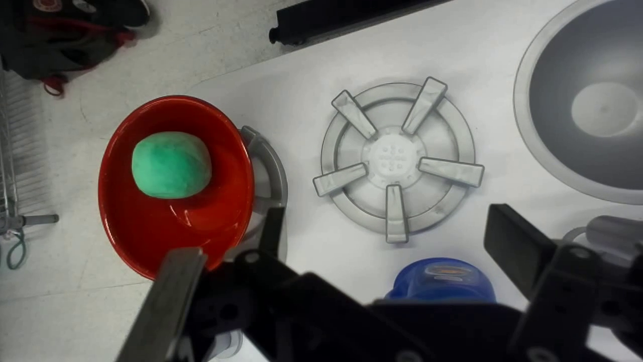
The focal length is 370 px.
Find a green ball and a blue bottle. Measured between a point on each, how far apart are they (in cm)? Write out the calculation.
Green ball: at (171, 157), depth ≈ 31.4 cm
Blue bottle: at (438, 279), depth ≈ 24.1 cm
Offset across the image ≈ 22.1 cm
Depth offset = 31.4 - 24.1 = 7.3 cm
Distance = √(offset across the image² + depth offset²) = √(22.1² + 7.3²) = 23.3 cm
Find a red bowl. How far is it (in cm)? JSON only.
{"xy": [152, 225], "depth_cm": 36.2}
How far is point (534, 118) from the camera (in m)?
0.28
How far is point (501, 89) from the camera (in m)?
0.29
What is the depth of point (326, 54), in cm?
34.5
